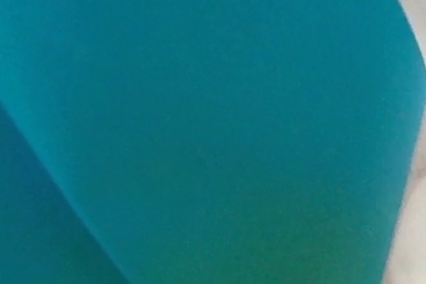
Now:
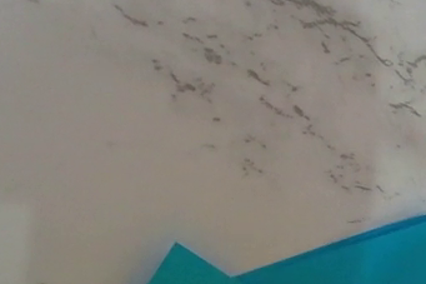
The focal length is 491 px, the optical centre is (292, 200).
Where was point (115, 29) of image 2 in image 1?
out of view
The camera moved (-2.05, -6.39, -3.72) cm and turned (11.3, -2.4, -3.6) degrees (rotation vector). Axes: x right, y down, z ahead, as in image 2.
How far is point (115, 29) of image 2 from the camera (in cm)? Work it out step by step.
Match in image 1: out of view, so can't triangulate
Depth by eye ≈ 7.1 cm
